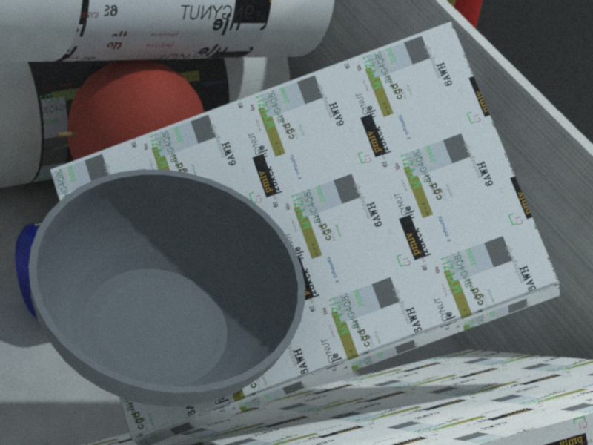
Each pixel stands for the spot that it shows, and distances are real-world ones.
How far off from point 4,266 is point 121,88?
126 mm

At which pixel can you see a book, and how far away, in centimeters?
(359, 211), 75.0 centimeters

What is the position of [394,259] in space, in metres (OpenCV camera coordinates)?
(0.042, 0.016, 0.740)

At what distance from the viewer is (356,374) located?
91.0 cm

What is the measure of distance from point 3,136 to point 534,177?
0.953 feet

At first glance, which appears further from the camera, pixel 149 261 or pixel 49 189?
pixel 49 189

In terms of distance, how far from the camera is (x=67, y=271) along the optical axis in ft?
2.375

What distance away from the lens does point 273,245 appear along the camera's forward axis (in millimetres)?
731

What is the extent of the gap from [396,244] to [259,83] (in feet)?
0.931

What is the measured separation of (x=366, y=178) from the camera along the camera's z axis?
2.475 ft

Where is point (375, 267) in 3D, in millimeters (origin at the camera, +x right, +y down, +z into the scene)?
(34, 19, 740)

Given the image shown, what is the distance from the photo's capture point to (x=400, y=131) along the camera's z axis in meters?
0.759

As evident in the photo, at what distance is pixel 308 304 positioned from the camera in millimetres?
739

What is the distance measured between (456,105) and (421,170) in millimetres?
34

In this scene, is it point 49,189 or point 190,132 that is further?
point 49,189

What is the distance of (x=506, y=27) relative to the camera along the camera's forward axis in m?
1.234

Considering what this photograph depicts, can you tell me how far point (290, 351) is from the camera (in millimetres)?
733

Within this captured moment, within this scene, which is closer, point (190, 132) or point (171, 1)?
point (190, 132)
